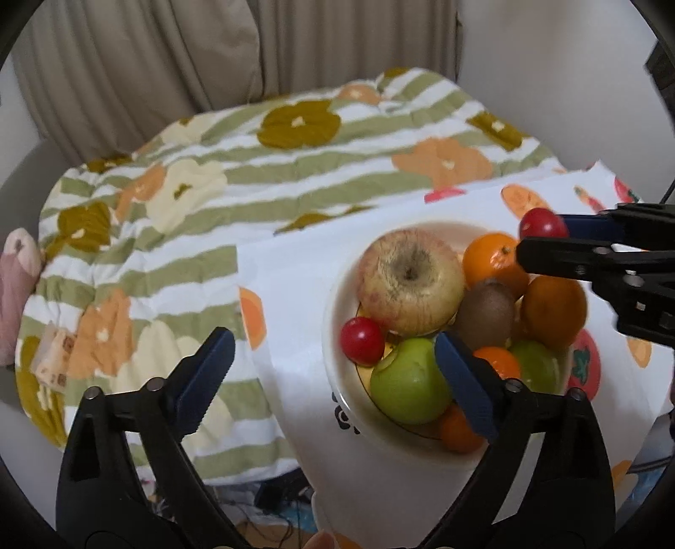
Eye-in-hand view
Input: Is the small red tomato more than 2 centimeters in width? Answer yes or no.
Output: Yes
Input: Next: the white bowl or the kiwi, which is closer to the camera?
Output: The kiwi
